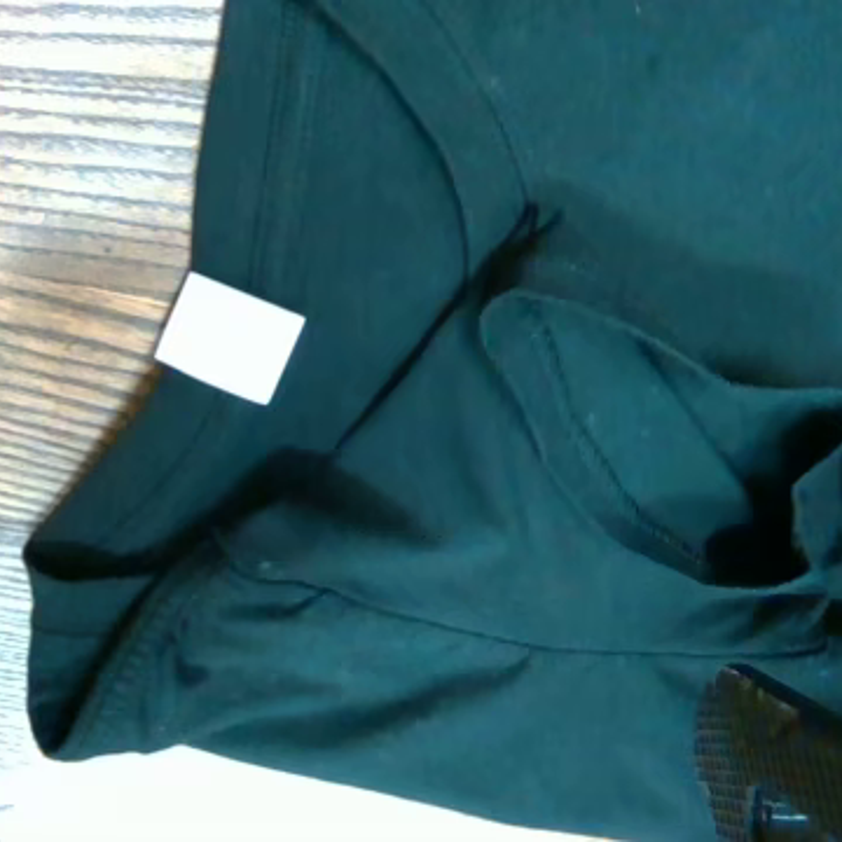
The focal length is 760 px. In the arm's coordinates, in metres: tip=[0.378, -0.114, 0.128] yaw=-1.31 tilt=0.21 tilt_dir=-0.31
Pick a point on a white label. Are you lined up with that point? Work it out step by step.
White label: at (230, 335)
Spot straight below the gripper: (290, 409)
Offset right in the picture ≈ -0.017 m
Offset up in the picture ≈ 0.023 m
Picture right, in the arm's axes = (cos(yaw), sin(yaw)) = (cos(-1.31), sin(-1.31)) = (0.258, -0.966)
Picture up, in the arm's axes = (-sin(yaw), cos(yaw)) = (0.966, 0.258)
Move = offset right × picture right + offset up × picture up = -0.017 × (0.258, -0.966) + 0.023 × (0.966, 0.258) = (0.018, 0.022) m
Target = tip + move = (0.378, -0.114) + (0.018, 0.022) = (0.396, -0.092) m
Length of the move = √(0.018² + 0.022²) = 0.028 m
Lined up (within 0.02 m)? 0.028 ≥ 0.02, so no
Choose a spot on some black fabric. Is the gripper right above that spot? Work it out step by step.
Black fabric: at (405, 583)
Spot straight below the gripper: (290, 409)
Offset right in the picture ≈ 0.035 m
Offset up in the picture ≈ -0.055 m
Picture right, in the arm's axes = (cos(yaw), sin(yaw)) = (cos(-1.31), sin(-1.31)) = (0.258, -0.966)
Picture up, in the arm's axes = (-sin(yaw), cos(yaw)) = (0.966, 0.258)
Move = offset right × picture right + offset up × picture up = 0.035 × (0.258, -0.966) + (-0.055) × (0.966, 0.258) = (-0.044, -0.048) m
Target = tip + move = (0.378, -0.114) + (-0.044, -0.048) = (0.334, -0.162) m
Length of the move = √((-0.044)² + (-0.048)²) = 0.065 m
Lined up (within 0.02 m)? 0.065 ≥ 0.02, so no
